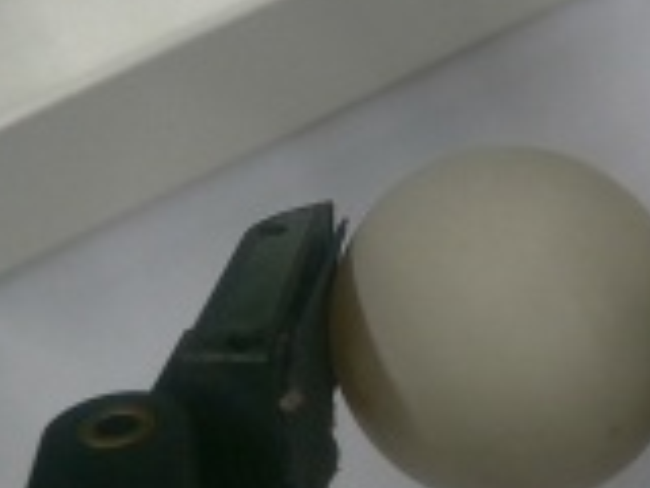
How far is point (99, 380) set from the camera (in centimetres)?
26.7

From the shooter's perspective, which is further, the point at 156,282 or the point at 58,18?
the point at 58,18

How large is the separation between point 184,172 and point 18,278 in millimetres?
60

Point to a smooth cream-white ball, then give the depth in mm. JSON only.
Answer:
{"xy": [509, 347], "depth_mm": 84}

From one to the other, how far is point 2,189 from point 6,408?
0.081 meters

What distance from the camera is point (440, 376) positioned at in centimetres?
8.7

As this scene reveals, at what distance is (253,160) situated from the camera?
0.286m

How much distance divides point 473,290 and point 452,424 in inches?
0.53

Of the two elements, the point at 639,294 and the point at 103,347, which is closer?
the point at 639,294

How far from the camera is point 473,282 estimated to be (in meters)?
0.087

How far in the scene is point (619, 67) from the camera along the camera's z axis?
0.978ft

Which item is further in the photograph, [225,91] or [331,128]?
[331,128]

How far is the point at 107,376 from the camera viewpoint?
26.7cm

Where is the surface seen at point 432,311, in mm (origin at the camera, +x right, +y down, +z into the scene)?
(11, 7, 88)

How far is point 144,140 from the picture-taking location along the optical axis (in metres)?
0.228

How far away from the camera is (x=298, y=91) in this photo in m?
0.253

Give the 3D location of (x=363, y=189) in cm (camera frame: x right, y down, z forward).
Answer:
(1.3, -1.8, 28.5)

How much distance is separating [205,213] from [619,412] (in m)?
0.208
